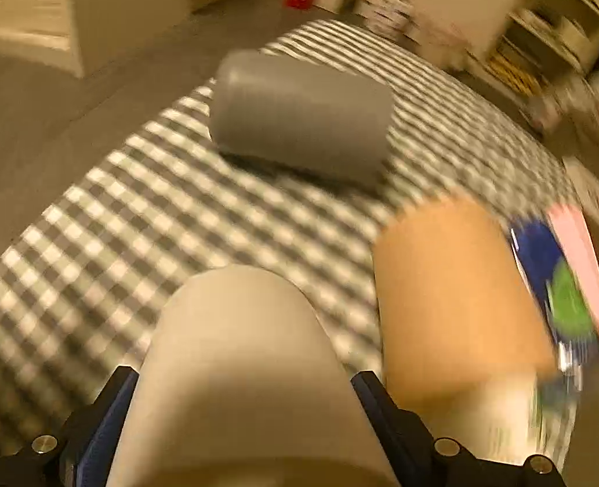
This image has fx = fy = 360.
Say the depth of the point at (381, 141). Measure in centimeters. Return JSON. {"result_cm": 19.2}
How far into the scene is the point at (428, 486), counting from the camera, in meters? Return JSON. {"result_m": 0.063}
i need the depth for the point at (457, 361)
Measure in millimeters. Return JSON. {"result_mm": 116}
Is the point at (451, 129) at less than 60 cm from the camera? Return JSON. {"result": true}
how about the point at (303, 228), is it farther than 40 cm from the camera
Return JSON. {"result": false}
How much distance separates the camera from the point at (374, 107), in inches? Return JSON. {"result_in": 7.4}
